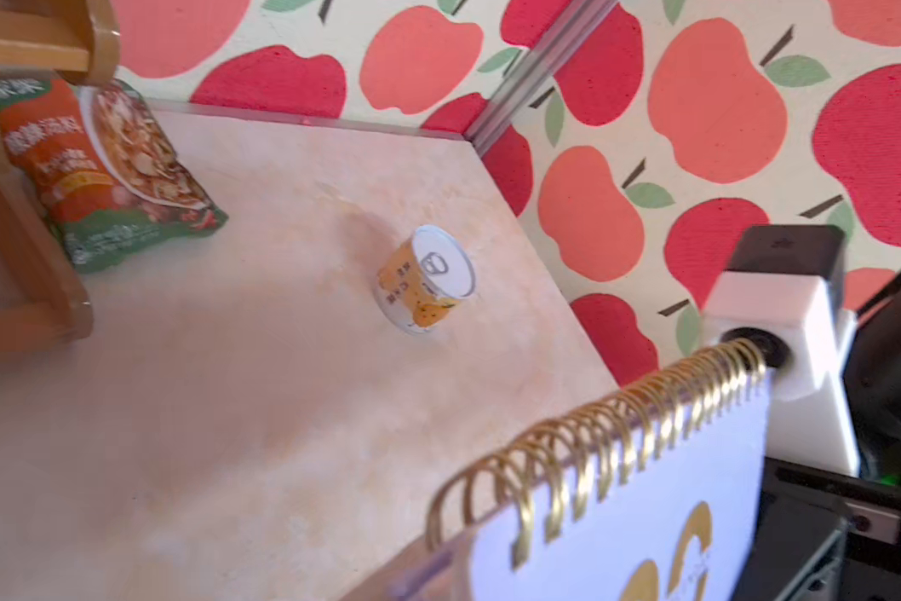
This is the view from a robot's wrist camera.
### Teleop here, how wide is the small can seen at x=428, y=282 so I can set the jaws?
roughly 9.3cm

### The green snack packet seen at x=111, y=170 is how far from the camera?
roughly 36.8cm

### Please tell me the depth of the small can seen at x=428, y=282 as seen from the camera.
roughly 49.5cm

